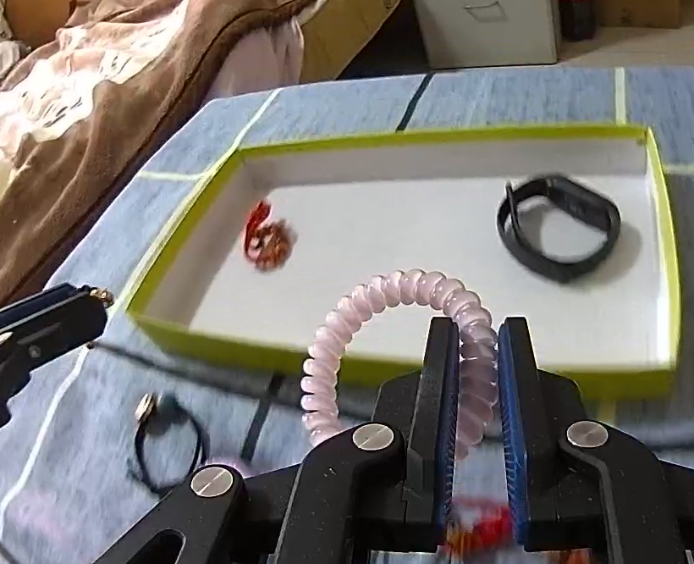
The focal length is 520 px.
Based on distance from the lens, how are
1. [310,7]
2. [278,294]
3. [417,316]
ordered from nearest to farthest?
[417,316]
[278,294]
[310,7]

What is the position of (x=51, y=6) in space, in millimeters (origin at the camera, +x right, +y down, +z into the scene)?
(-1459, -1149, 1887)

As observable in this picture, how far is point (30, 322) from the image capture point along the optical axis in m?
0.175

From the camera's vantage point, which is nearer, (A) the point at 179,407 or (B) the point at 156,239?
(A) the point at 179,407

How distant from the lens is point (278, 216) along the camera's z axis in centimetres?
34.4

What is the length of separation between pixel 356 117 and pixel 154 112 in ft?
1.612

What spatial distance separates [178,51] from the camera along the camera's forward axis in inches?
33.76

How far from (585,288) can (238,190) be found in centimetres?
24.4

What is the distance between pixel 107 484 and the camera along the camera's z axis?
0.252 meters

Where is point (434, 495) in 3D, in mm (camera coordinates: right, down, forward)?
(11, 32, 71)

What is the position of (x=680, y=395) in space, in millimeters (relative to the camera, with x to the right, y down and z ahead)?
(131, 51, 176)

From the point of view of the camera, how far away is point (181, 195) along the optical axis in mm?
408

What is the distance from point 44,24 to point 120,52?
147.8 cm

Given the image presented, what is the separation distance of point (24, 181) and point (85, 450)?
0.599m

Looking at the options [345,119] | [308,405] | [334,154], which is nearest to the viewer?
[308,405]

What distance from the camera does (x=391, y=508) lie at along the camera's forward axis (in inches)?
2.81

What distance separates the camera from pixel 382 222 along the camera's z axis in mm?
304

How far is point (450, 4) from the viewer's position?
1242 millimetres

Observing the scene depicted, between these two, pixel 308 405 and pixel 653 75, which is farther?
pixel 653 75

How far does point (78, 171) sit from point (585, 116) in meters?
0.659

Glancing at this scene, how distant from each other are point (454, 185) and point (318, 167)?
0.095 metres

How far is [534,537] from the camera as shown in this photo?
67mm

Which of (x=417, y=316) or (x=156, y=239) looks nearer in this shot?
(x=417, y=316)
